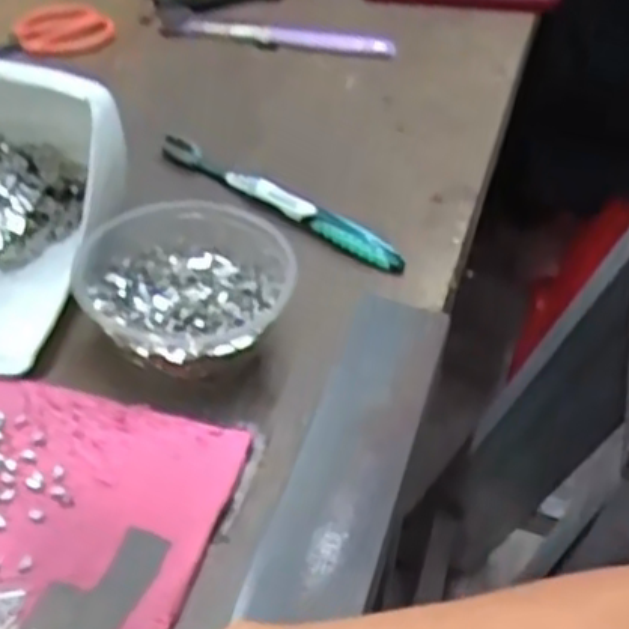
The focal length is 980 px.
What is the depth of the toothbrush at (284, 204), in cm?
59.7
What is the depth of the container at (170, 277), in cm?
49.6
